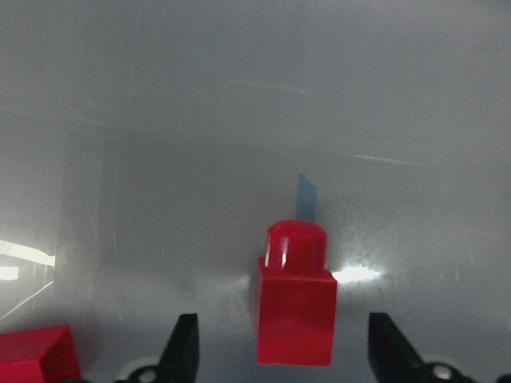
Question: What's the offset between my fingertips and the red block at 297,290, per axis of my own frame in centimetres?
Answer: Right: 0.4 centimeters, up: 1.9 centimeters, back: 0.9 centimeters

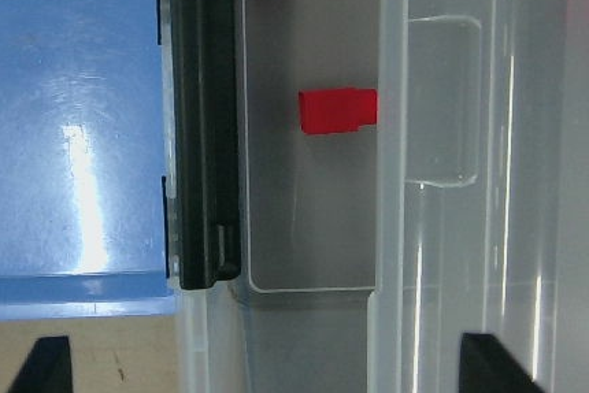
Question: What's the offset between my fingertips and the red block at 333,110, per axis of my own frame?
(A) right: 6.7 centimeters, up: 2.9 centimeters, forward: 29.1 centimeters
(B) right: 6.7 centimeters, down: 2.9 centimeters, forward: 29.1 centimeters
(C) left: 6.7 centimeters, down: 2.9 centimeters, forward: 29.1 centimeters
(D) left: 6.7 centimeters, up: 2.9 centimeters, forward: 29.1 centimeters
Answer: A

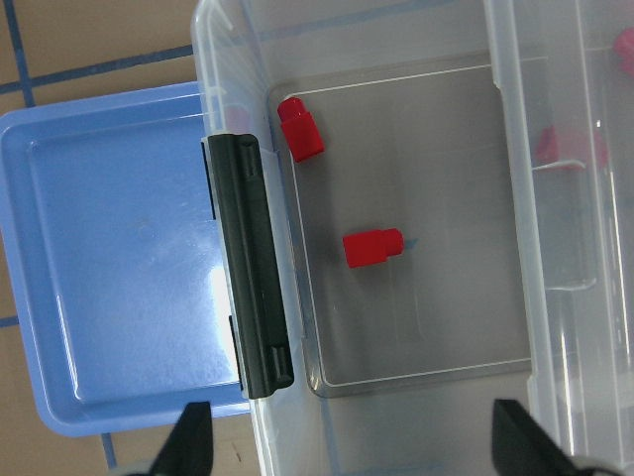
Question: What's the offset between my fingertips and the red block at 300,129, per axis of my own frame?
(A) left: 3.0 centimeters, down: 13.2 centimeters, forward: 28.7 centimeters
(B) left: 3.0 centimeters, up: 13.2 centimeters, forward: 28.7 centimeters
(C) right: 3.0 centimeters, up: 13.2 centimeters, forward: 28.7 centimeters
(D) right: 3.0 centimeters, down: 13.2 centimeters, forward: 28.7 centimeters
Answer: B

